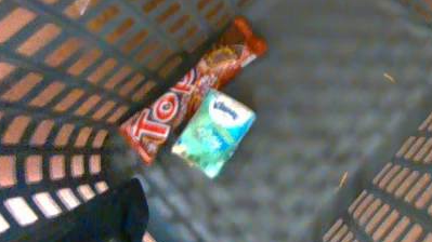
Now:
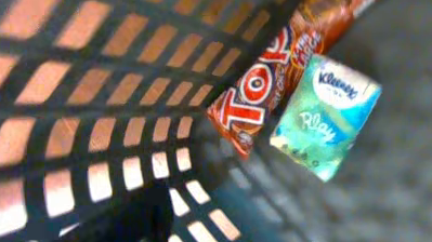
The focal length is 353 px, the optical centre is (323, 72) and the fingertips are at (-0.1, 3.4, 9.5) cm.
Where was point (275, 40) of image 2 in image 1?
[184, 77]
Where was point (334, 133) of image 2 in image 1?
[221, 143]
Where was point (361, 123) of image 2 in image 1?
[240, 137]
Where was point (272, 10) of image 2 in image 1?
[184, 56]
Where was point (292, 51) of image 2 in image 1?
[196, 86]
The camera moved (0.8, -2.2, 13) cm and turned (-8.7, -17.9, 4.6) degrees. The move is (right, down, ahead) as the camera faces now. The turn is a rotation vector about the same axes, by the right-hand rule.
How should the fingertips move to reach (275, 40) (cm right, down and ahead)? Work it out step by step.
In image 1: (184, 77)
Lens distortion: small
With the camera's turn undone = (184, 77) rotated by (8.7, 17.9, -4.6) degrees = (299, 30)
Shift in x = 299 - 275 = 24 px
Pixels from centre = 299 - 323 = -24 px
Depth = (focal length * move right - pixels from centre * move ahead) / shift = (353 * 0.8 - (-24) * 13) / 24 = (282.4 - (-312)) / 24 = 594.4 / 24 = 24.8 cm
Right of the camera = (x - centre x) * depth / focal length = (275 - 323) * 24.8 / 353 = -3.4 cm
Down from the camera = (y - centre y) * depth / focal length = (40 - 72) * 24.8 / 353 = -2.2 cm
From the fingertips = (right, down, depth) - fingertips = (-3.4, -2.2, 24.8) - (-0.1, 3.4, 9.5) = (-3.3, -5.6, 15.3) cm
Between the fingers? no
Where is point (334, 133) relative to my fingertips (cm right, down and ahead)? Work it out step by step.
In image 1: (221, 143)
Lens distortion: small
With the camera's turn undone = (221, 143) rotated by (8.7, 17.9, -4.6) degrees = (338, 90)
Shift in y = 90 - 133 = -43 px
Pixels from centre = 90 - 72 = 18 px
Depth = (focal length * move down - pixels from centre * move ahead) / shift = (353 * (-2.2) - 18 * 13) / (-43) = (-776.6 - 234) / (-43) = -1010.6 / (-43) = 23.5 cm
Right of the camera = (x - centre x) * depth / focal length = (334 - 323) * 23.5 / 353 = 0.7 cm
Down from the camera = (y - centre y) * depth / focal length = (133 - 72) * 23.5 / 353 = 4.1 cm
From the fingertips = (right, down, depth) - fingertips = (0.7, 4.1, 23.5) - (-0.1, 3.4, 9.5) = (0.8, 0.7, 14.0) cm
Between the fingers? no
